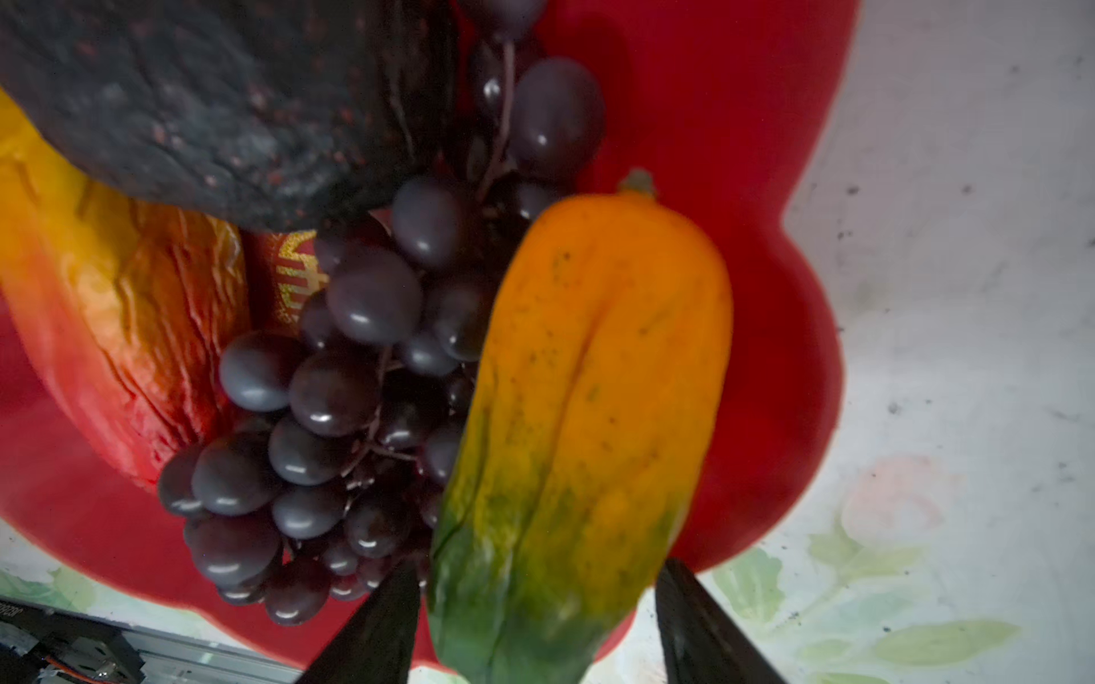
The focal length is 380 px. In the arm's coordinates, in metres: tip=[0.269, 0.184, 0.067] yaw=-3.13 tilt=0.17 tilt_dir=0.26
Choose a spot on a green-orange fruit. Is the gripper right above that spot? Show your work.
Green-orange fruit: at (592, 385)
Where the gripper would land: (540, 576)
Gap right in the image ≈ 0.010 m
Gap up in the image ≈ 0.056 m
Image right, in the arm's axes = (cos(yaw), sin(yaw)) = (cos(-3.13), sin(-3.13)) = (-1.000, -0.012)
Image up, in the arm's axes = (-sin(yaw), cos(yaw)) = (0.012, -1.000)
Move = gap right × image right + gap up × image up = 0.010 × (-1.000, -0.012) + 0.056 × (0.012, -1.000) = (-0.009, -0.056) m
New position = tip + move = (0.269, 0.184) + (-0.009, -0.056) = (0.260, 0.128) m
Length of the move = √((-0.009)² + (-0.056)²) = 0.057 m
Lined up (within 0.02 m)? 0.057 ≥ 0.02, so no
